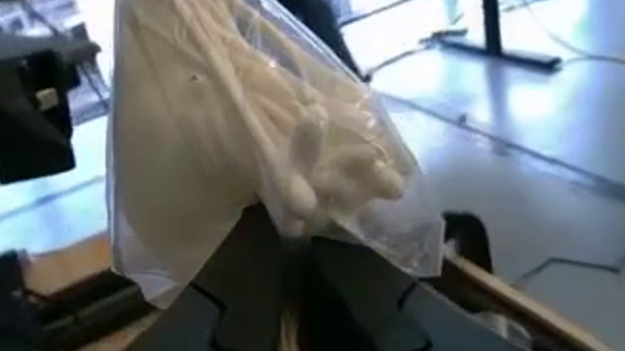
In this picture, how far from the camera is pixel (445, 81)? Approx. 3.09m.
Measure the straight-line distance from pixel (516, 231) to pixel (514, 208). Approx. 0.13m.
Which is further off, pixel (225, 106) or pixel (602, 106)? Pixel (602, 106).
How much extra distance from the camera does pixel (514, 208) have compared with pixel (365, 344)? Approx. 2.04m.
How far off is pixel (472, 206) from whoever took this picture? Approx. 2.16m.
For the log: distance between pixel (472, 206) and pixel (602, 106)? Approx. 0.84m.
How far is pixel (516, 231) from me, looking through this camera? Approx. 2.00m.
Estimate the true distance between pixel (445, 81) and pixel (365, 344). Approx. 3.13m.
